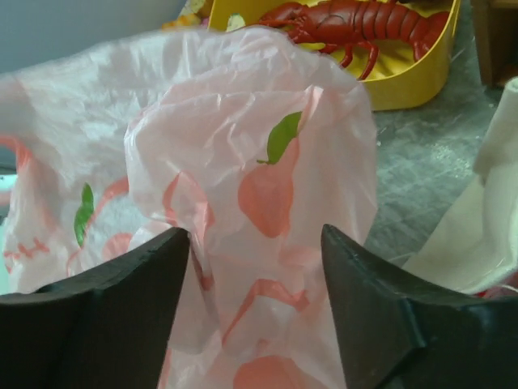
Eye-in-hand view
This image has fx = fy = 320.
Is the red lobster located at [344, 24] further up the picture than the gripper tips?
yes
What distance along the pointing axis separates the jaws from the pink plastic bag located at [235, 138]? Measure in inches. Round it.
1 inch
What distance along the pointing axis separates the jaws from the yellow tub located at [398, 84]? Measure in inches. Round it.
8 inches
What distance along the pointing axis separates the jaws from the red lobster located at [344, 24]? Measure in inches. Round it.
12 inches
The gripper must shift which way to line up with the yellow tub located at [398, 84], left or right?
right
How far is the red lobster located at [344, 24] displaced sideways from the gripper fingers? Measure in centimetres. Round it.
right 10 centimetres
